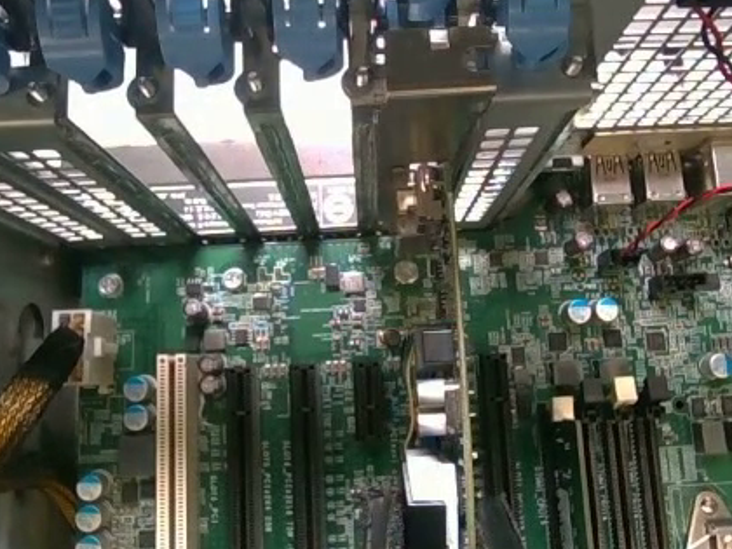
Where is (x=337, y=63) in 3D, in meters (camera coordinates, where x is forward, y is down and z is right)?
(0.124, -0.039, -0.005)

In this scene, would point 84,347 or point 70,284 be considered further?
point 70,284

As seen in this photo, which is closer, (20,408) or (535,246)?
(20,408)

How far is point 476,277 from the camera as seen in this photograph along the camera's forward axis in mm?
234

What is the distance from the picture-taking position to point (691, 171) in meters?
0.227

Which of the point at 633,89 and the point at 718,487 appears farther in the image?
the point at 718,487

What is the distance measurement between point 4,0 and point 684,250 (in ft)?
0.678

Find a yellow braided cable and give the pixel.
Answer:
[7, 417]

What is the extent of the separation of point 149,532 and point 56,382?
75mm

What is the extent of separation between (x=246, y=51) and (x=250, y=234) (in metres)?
0.107

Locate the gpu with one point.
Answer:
(455,352)

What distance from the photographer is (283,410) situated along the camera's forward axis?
8.92 inches

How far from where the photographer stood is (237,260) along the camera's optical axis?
0.235m

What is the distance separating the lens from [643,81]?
0.173 m

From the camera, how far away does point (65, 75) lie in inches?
4.77

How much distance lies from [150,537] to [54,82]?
0.491ft

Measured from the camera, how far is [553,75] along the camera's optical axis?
13.0 centimetres

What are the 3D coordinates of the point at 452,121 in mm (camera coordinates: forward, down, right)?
(141, -32, 18)

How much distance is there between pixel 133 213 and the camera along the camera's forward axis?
198 millimetres
